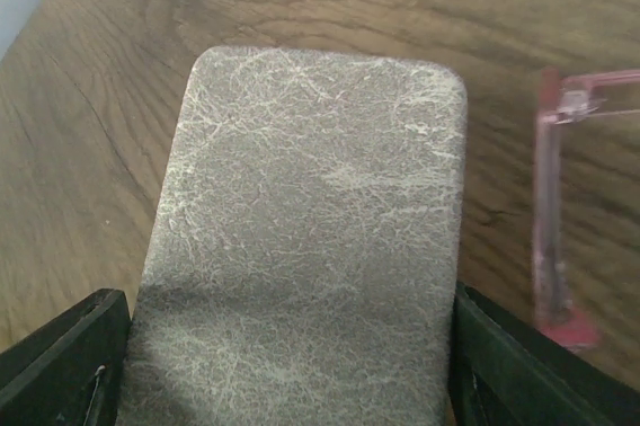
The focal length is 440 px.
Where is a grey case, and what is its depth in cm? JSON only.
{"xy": [302, 224], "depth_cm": 9.1}
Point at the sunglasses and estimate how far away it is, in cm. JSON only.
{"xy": [556, 224], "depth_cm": 12.8}
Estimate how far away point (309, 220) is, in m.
0.091
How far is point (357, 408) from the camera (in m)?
0.080
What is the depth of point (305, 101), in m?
0.099
